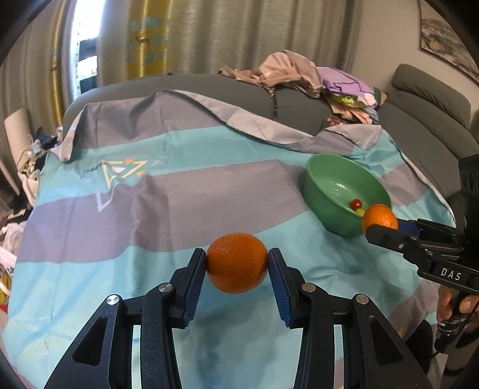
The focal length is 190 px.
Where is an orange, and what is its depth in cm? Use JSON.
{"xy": [236, 258], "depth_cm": 11.0}
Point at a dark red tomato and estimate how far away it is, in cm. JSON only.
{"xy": [355, 204], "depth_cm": 35.8}
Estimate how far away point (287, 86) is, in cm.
58.9
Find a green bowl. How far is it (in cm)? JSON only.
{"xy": [335, 180], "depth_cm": 40.8}
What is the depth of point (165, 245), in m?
0.26
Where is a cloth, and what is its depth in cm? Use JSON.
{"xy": [157, 176], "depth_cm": 33.6}
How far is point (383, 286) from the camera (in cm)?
21.5
